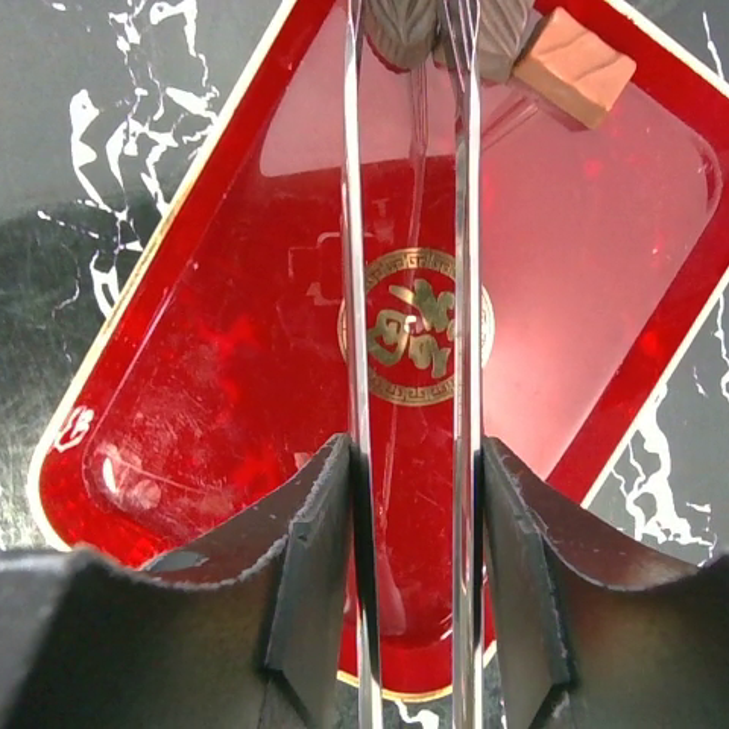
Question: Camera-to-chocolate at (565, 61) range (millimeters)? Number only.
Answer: 187

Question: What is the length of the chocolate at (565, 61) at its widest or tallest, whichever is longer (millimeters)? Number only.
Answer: 34

